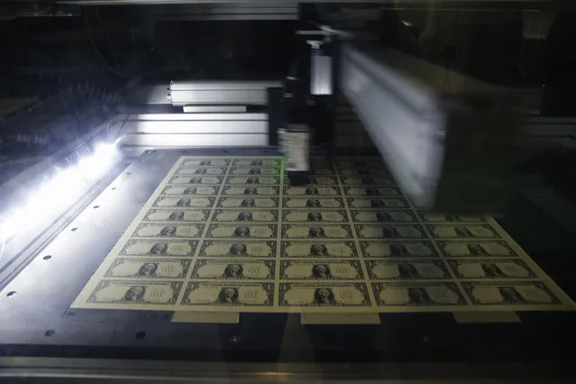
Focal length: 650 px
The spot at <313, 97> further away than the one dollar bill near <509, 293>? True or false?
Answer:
true
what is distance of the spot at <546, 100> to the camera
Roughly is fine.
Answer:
126 centimetres
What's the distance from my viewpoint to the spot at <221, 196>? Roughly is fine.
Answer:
144 centimetres
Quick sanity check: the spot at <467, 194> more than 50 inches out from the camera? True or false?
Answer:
false
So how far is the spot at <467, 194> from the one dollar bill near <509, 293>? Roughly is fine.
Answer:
39 centimetres
